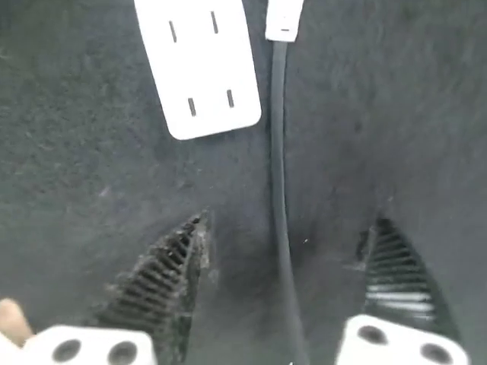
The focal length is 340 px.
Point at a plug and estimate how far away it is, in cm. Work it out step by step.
Position in the image: (285, 18)
Opposite edges: (266, 18), (299, 21)
Span in the image = √((299 − 266)² + (21 − 18)²) = 33 px
True span ≈ 1.2 cm
Depth = focal length × true span ÷ span in the image = 340 × 1.2 ÷ 33 = 12.4 cm
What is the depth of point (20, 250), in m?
0.14
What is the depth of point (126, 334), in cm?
7.4
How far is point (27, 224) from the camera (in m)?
0.13
